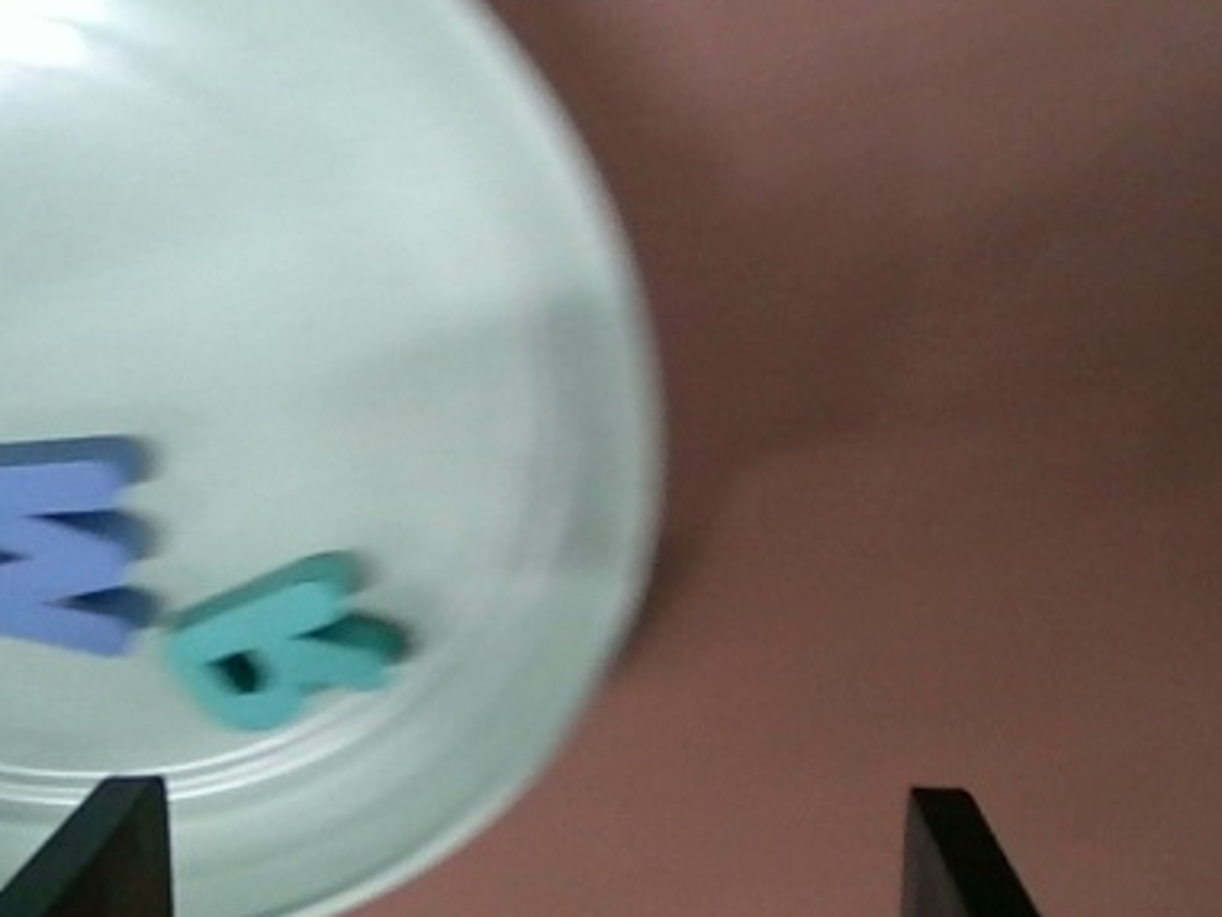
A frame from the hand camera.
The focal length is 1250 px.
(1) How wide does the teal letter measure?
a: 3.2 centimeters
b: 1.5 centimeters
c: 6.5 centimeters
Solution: a: 3.2 centimeters
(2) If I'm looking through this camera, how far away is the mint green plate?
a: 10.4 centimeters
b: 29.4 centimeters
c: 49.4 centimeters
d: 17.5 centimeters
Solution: d: 17.5 centimeters
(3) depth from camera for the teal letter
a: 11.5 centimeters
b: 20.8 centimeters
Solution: b: 20.8 centimeters
